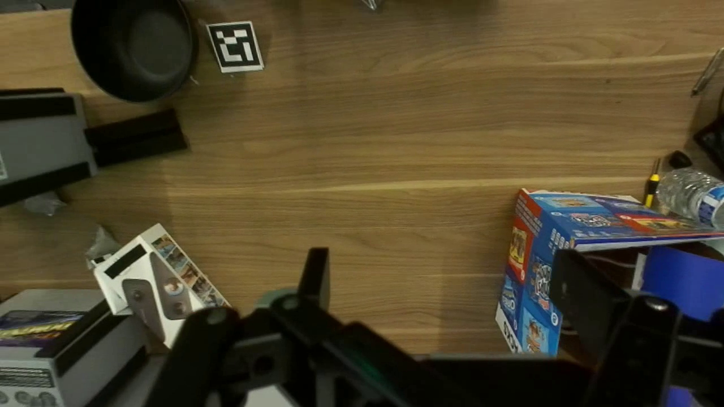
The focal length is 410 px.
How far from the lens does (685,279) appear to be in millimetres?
453

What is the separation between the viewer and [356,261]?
711 mm

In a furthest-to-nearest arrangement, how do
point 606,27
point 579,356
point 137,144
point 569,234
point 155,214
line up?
point 155,214
point 137,144
point 579,356
point 606,27
point 569,234

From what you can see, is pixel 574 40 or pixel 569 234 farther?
pixel 574 40

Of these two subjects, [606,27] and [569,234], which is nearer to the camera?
[569,234]

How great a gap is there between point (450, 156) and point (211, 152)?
0.385 m

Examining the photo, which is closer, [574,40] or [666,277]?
[666,277]

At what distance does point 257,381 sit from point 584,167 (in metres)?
0.639

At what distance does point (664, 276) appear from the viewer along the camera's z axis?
47.8cm

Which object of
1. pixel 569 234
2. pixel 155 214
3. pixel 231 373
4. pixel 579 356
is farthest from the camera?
pixel 155 214

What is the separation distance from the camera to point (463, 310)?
0.720 m

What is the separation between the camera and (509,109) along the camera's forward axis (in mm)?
613

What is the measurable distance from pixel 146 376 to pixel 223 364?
0.851 metres

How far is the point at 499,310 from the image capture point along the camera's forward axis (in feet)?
2.314

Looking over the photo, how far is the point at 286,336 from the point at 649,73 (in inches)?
26.35

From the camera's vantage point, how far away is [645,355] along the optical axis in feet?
0.287

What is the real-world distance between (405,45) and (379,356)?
22.82 inches

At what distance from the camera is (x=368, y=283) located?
28.41 inches

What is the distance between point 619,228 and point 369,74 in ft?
1.269

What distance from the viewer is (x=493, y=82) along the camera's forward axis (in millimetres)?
603

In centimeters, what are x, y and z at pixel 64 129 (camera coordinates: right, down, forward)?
(-45.4, -11.6, 62.8)

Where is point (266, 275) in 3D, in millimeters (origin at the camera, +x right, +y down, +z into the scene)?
(-175, 123, 742)

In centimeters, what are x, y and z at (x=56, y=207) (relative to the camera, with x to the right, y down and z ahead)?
(-53.6, 0.3, 72.5)
